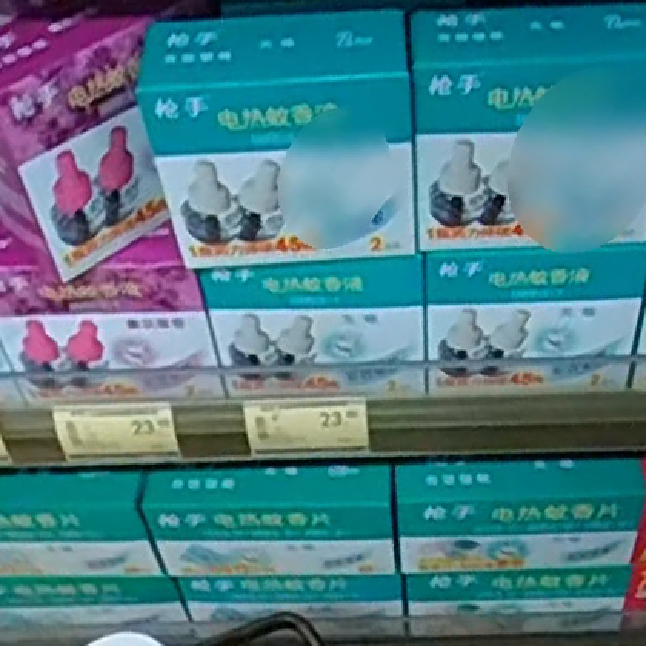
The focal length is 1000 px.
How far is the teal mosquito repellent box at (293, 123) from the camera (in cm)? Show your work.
Edges: (142, 121), (411, 121)
Actual span ~ 12.1 cm
Span in pixels = 411 - 142 = 269 px
Distance = focal length * actual span / span in pixels = 1000 * 12.1 / 269 = 45.0 cm
